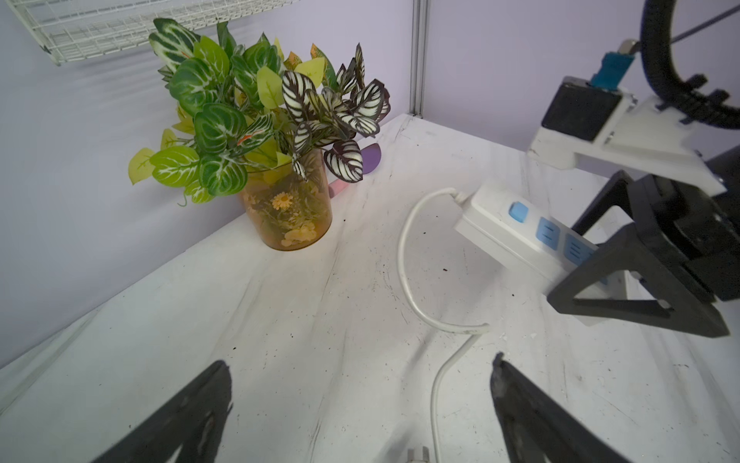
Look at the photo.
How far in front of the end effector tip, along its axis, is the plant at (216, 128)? 196 millimetres
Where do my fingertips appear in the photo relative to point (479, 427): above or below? above
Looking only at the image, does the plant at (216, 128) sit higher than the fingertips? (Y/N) Y
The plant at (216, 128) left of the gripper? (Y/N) Y
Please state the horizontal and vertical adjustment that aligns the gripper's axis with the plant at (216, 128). 139 millimetres to the left; 56 millimetres up
